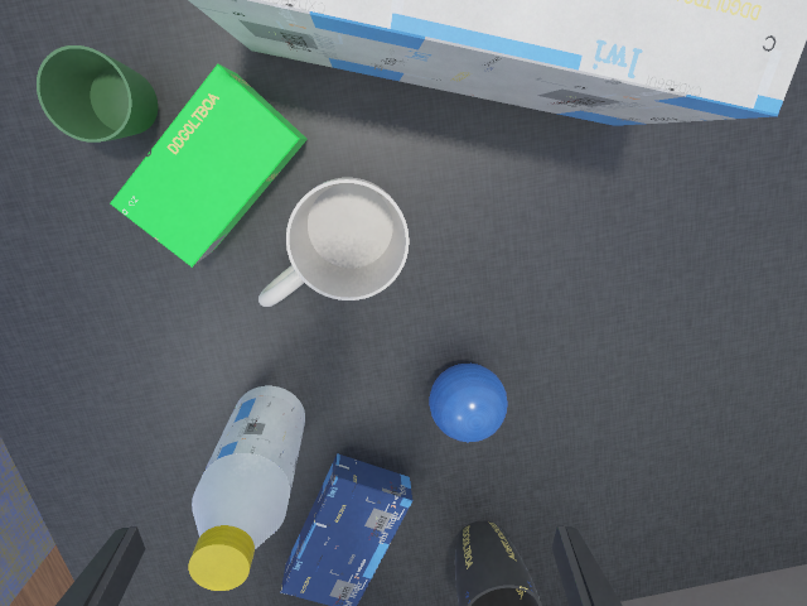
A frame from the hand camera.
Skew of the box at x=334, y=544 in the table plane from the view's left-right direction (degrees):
66
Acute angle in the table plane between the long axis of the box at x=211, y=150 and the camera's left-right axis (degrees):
47
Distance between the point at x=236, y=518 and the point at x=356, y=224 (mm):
194
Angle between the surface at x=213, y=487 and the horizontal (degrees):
63
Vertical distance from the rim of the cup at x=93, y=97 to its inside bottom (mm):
43
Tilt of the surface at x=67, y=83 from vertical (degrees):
5
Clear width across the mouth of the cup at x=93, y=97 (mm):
45
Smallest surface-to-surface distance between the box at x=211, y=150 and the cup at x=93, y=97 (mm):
16
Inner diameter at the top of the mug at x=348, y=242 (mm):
68
